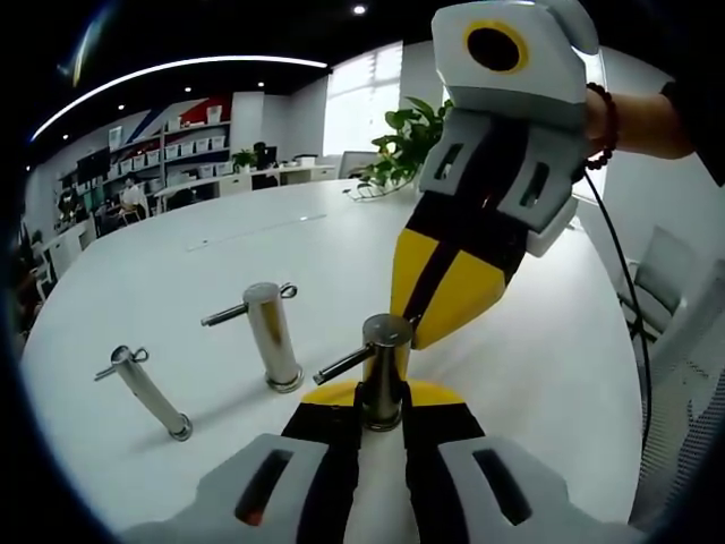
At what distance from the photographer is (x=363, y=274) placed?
0.264m

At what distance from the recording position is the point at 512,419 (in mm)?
109

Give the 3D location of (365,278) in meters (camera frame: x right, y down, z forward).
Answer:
(-0.013, 0.002, 0.256)

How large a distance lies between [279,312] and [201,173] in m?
5.245

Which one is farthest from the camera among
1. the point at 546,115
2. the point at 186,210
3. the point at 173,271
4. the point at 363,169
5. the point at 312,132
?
the point at 312,132

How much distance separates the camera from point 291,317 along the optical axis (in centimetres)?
18.8

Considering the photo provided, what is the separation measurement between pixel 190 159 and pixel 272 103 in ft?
7.181

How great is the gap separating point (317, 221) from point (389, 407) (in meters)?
0.401

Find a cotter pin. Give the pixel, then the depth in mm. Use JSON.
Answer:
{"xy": [338, 365], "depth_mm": 77}

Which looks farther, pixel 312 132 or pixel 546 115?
pixel 312 132

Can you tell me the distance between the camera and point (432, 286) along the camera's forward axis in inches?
4.11

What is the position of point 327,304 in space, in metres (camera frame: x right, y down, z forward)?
(-0.044, 0.025, 0.209)

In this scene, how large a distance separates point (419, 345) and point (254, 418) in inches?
3.96

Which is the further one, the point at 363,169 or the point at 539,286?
the point at 363,169

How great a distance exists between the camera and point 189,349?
0.450ft

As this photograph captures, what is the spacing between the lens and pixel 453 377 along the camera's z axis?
5.62 inches

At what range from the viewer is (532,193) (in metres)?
0.081

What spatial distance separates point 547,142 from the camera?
0.073m
